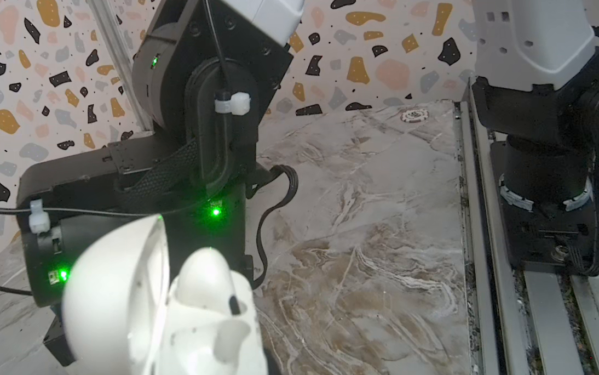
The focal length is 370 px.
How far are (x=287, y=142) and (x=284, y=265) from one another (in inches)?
11.23

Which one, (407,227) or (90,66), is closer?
(407,227)

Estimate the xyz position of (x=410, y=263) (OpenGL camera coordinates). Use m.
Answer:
(0.105, -0.071, -0.420)

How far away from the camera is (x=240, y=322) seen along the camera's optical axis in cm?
7.4

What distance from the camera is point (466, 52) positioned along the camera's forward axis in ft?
2.36

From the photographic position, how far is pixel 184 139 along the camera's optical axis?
0.584 feet

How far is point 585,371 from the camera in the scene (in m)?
0.33

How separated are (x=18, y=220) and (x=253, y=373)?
0.15 meters

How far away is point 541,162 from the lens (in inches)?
16.14

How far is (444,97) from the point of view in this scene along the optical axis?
2.503 feet

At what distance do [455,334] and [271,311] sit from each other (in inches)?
6.25

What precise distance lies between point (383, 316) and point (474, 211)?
0.555 feet

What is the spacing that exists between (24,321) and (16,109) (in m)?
0.41

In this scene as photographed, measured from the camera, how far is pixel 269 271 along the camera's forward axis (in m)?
0.44

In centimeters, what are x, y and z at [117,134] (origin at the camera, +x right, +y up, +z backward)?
(-46.8, 12.7, -86.7)

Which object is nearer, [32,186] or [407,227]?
[32,186]

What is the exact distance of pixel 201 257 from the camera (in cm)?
8.5

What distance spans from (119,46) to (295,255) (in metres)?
0.71

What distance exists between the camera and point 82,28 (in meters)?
0.75

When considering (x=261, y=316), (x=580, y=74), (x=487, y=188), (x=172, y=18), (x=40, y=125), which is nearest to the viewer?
(x=172, y=18)

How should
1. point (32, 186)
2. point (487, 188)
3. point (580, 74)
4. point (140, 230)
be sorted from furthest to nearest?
1. point (487, 188)
2. point (580, 74)
3. point (32, 186)
4. point (140, 230)

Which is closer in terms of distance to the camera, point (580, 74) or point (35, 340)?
point (580, 74)

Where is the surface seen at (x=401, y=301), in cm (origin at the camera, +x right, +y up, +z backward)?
(8.8, -9.8, -38.5)
